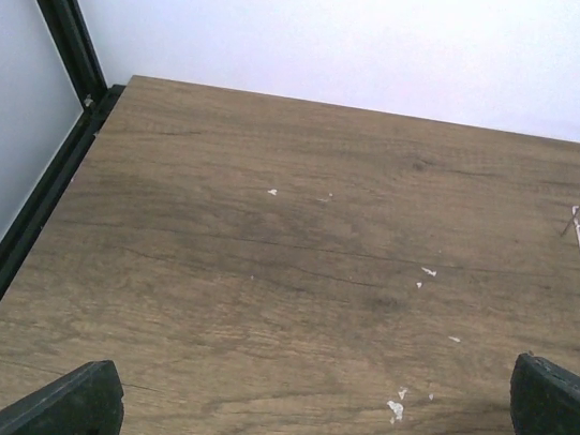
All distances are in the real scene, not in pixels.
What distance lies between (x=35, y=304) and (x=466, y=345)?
38.3 cm

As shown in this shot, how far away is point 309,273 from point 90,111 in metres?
0.389

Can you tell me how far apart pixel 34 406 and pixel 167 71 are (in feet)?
1.792

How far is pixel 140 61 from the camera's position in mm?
551

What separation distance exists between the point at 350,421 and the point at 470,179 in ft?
1.033

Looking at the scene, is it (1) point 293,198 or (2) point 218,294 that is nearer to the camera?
(2) point 218,294

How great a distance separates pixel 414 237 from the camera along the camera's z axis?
0.436 metres

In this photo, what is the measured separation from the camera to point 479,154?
20.38 inches

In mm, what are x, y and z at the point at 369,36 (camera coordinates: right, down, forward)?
(90, -204, 476)

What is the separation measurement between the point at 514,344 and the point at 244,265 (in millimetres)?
262

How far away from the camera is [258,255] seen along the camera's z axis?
1.357 feet

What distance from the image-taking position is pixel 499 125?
54.4cm

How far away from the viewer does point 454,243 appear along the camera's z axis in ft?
1.425

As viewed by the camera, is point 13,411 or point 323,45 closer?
point 13,411

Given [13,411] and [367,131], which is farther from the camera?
[367,131]

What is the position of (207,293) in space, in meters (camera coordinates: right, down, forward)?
(-0.075, 0.069, 0.387)

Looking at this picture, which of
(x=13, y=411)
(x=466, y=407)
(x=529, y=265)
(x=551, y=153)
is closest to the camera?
(x=13, y=411)

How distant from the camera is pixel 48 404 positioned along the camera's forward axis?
0.235 ft

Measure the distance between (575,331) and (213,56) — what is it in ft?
1.645

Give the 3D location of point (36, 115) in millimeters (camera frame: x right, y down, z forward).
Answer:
(-290, -117, 498)

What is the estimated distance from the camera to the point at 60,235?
415 mm

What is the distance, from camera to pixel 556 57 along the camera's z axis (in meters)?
0.458

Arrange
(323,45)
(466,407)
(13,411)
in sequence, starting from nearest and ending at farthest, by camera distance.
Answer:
(13,411), (466,407), (323,45)
